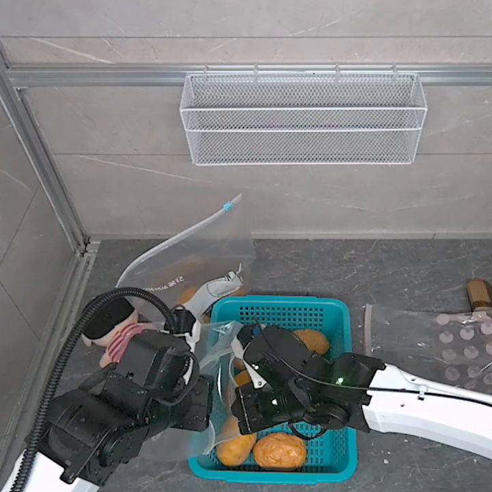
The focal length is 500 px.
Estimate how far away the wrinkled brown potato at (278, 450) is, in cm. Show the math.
Edges: (251, 450), (306, 450)
Actual span ≈ 9.3 cm
Span in the image = 306 - 251 = 55 px
Depth = focal length · actual span / span in the image = 500 · 9.3 / 55 = 84.5 cm
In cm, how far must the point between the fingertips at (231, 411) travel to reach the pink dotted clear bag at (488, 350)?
50.2
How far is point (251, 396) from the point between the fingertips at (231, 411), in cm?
10.3
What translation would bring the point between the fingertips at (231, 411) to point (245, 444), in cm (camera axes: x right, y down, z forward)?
1.5, 7.6, 7.7
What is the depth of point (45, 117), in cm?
101.3
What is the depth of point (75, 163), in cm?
110.7
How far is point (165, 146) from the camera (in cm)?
106.2
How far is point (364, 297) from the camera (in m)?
1.125
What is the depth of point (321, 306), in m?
0.980
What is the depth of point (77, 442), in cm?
44.9
